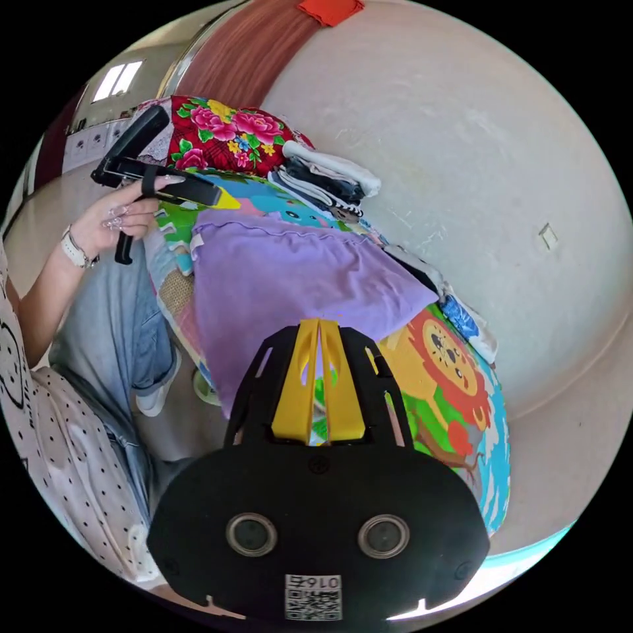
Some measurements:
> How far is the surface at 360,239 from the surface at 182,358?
About 78.5 cm apart.
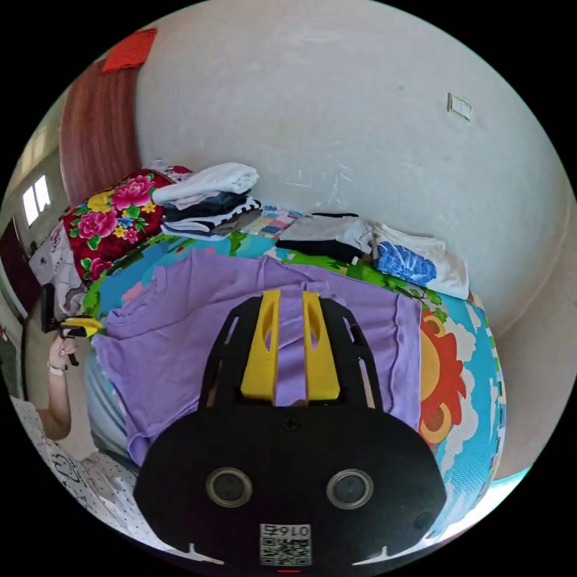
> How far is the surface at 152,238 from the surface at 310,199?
About 77.3 cm apart.
